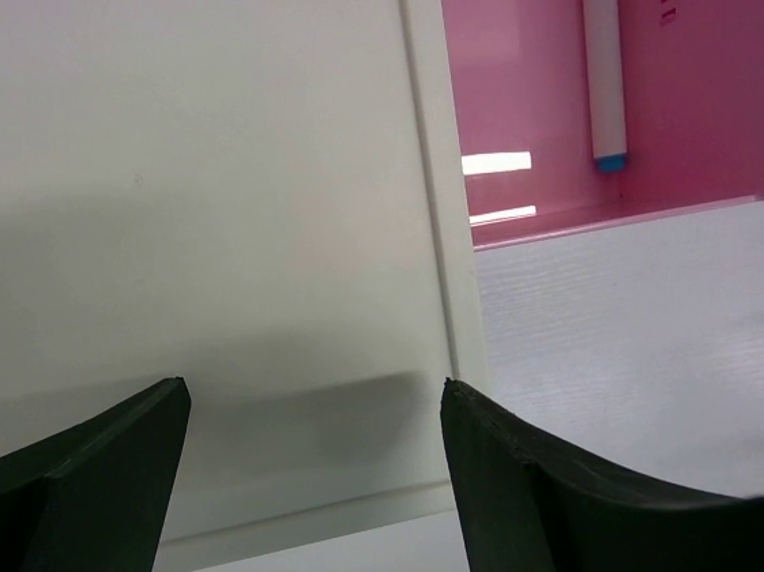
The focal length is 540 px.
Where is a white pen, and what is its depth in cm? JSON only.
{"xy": [606, 81], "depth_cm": 22.8}
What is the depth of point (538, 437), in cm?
9.9
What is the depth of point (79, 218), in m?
0.142
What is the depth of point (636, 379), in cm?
34.8
